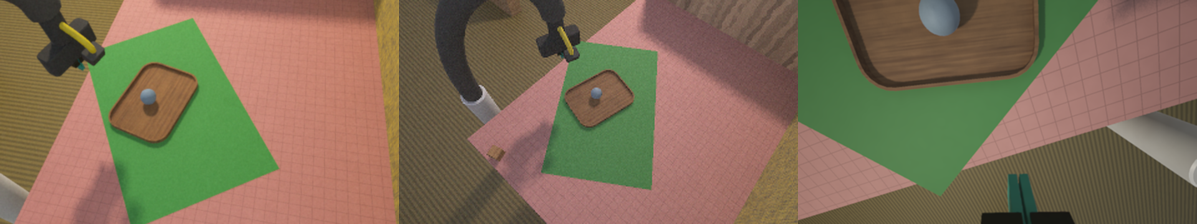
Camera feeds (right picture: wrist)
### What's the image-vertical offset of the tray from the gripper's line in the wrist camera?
5.6 cm up

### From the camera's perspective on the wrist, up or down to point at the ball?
Up

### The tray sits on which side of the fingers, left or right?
Left

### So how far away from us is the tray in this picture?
21.4 cm

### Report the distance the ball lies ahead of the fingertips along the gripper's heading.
12.0 cm

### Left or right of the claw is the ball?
Left

